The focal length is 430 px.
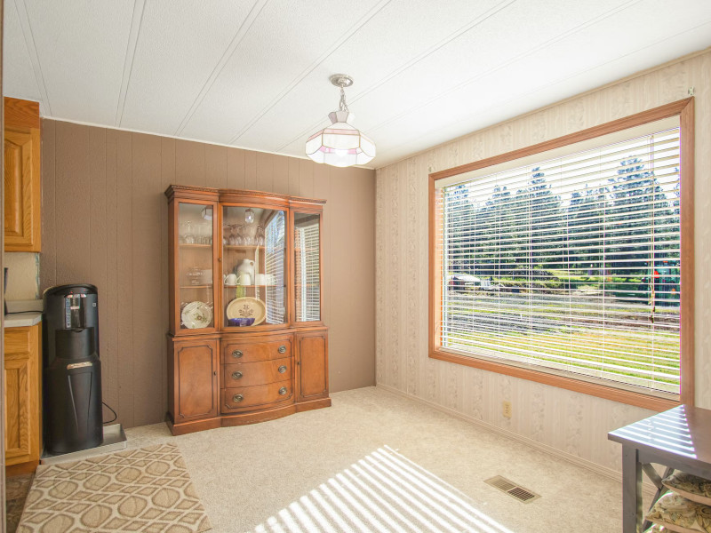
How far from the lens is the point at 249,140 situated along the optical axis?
4.00 metres

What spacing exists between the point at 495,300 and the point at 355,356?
6.09ft

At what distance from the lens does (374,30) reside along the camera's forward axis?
2.18 m

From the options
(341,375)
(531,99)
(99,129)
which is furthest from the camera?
(341,375)

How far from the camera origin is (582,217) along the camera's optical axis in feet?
9.72

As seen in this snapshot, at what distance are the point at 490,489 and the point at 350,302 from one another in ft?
8.50

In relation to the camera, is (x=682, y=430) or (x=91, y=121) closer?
(x=682, y=430)

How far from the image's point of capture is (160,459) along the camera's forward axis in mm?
3029

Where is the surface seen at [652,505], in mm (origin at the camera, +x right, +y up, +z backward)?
(1213, -973, -1760)

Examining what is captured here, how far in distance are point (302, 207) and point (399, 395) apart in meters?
2.22

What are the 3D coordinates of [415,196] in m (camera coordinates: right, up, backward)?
(0.61, 0.71, -4.41)

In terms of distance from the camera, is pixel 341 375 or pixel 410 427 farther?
pixel 341 375

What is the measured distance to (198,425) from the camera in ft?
11.7

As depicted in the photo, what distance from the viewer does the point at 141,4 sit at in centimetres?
198

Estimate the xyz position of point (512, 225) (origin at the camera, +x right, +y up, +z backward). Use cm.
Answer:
(126, 33, -347)

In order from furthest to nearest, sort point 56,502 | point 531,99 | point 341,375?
point 341,375
point 531,99
point 56,502

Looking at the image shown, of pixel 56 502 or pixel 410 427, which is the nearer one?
pixel 56 502

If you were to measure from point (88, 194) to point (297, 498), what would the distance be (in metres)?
2.88

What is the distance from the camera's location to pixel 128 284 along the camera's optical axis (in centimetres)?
370

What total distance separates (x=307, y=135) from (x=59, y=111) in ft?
6.23

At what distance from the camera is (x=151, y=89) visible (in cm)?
286

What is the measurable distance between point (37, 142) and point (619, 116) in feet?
12.9

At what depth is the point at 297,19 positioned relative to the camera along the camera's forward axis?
2.09 m
